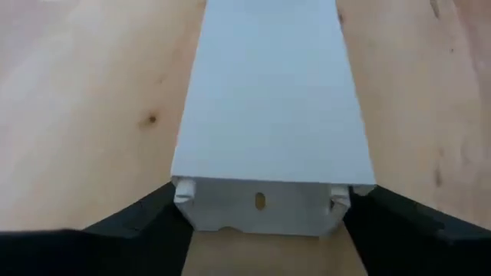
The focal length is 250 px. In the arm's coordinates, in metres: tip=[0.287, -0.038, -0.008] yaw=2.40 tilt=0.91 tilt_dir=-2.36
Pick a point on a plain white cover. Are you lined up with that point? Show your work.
Plain white cover: at (273, 129)
Spot straight below the gripper: (270, 183)
Offset right in the picture: about -0.002 m
Offset up in the picture: about 0.006 m
Picture right, in the arm's axes = (cos(yaw), sin(yaw)) = (cos(2.40), sin(2.40)) = (-0.737, 0.675)
Picture up, in the arm's axes = (-sin(yaw), cos(yaw)) = (-0.675, -0.737)
Move = offset right * picture right + offset up * picture up = -0.002 * (-0.737, 0.675) + 0.006 * (-0.675, -0.737) = (-0.003, -0.006) m
Target = tip + move = (0.287, -0.038) + (-0.003, -0.006) = (0.284, -0.044) m
Length of the move = sqrt((-0.003)^2 + (-0.006)^2) = 0.007 m
Lined up (within 0.02 m)? 0.007 < 0.02, so yes
